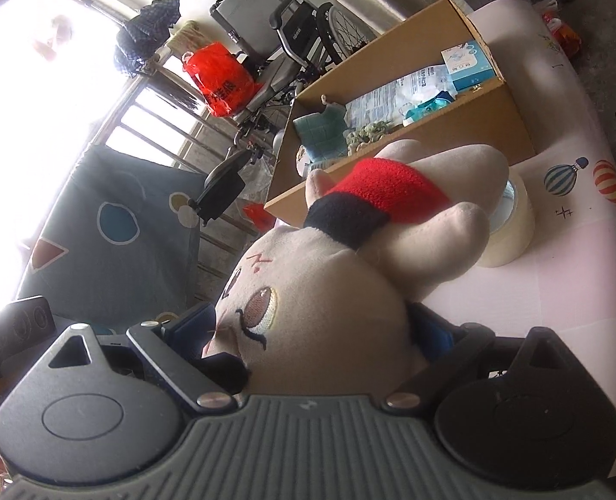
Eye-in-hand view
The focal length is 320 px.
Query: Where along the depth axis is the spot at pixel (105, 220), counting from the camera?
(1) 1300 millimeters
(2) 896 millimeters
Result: (1) 1300 millimeters
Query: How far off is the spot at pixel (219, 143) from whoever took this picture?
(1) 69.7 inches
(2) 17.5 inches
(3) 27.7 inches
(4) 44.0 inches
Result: (1) 69.7 inches
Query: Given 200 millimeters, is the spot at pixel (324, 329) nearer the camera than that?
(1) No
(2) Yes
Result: (2) Yes
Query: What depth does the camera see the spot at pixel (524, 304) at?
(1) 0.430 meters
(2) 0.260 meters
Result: (2) 0.260 meters
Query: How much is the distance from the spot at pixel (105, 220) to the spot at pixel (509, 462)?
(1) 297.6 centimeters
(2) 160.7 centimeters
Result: (2) 160.7 centimeters
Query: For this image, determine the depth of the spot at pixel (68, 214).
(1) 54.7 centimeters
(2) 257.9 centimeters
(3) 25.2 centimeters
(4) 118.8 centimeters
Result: (4) 118.8 centimeters
